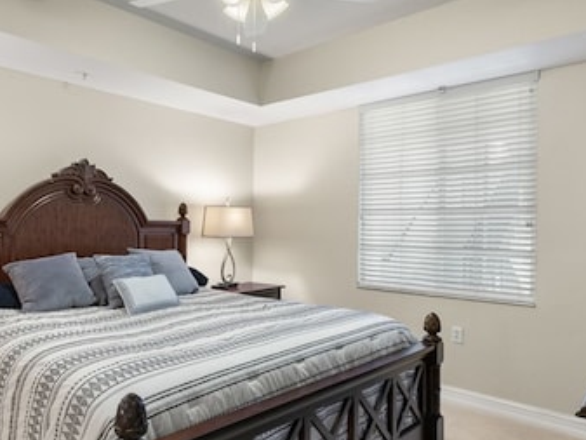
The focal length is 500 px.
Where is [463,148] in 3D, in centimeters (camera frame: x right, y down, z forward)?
(122, -53, 402)

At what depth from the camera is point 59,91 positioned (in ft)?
11.4

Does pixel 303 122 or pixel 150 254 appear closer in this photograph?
pixel 150 254

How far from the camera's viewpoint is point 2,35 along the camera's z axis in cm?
267

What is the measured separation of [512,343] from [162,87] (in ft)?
10.3

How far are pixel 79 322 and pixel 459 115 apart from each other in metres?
3.10

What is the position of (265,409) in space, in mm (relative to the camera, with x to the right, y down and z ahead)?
(-106, 661, 1739)

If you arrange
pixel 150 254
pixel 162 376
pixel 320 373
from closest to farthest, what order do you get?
pixel 162 376 → pixel 320 373 → pixel 150 254

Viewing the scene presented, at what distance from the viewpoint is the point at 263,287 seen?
446 centimetres

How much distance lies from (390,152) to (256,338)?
99.5 inches

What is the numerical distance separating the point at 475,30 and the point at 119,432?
3.16 m

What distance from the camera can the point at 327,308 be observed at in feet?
10.3

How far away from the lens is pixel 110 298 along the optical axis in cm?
303

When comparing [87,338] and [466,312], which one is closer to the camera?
[87,338]

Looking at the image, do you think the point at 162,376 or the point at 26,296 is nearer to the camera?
the point at 162,376

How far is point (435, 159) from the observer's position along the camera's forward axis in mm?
4157

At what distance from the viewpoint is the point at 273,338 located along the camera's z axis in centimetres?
231

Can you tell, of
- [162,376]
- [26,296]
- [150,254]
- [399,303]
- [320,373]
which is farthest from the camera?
[399,303]

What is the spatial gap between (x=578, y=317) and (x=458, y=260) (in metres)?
0.82

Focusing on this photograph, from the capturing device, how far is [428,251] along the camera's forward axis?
4.19m

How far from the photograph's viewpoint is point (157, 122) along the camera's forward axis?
4241 millimetres

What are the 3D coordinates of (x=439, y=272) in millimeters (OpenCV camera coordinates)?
(1090, 410, 4136)

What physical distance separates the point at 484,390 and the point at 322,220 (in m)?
1.84
